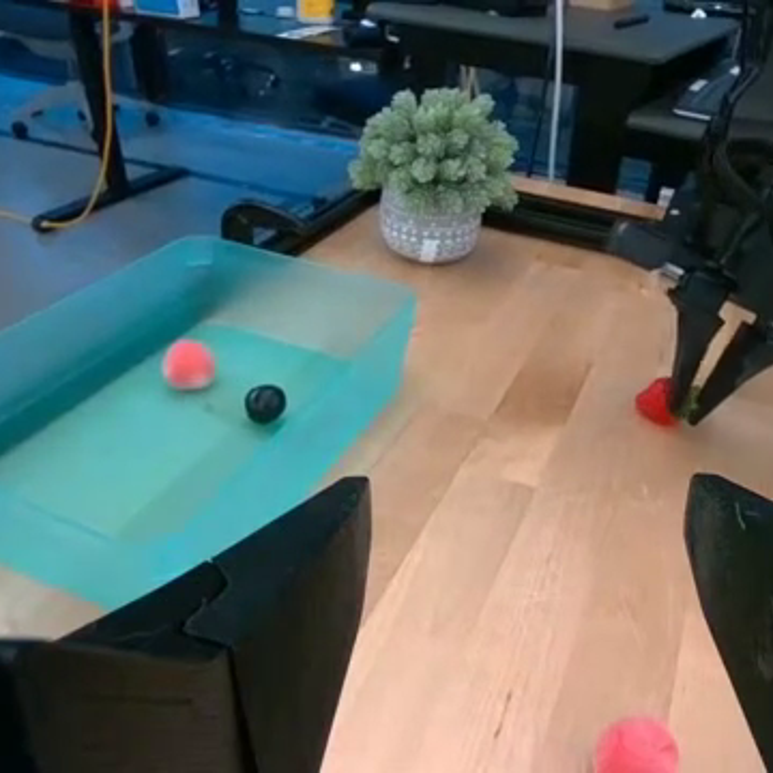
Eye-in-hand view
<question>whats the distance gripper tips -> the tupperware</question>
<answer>14.9 in.</answer>
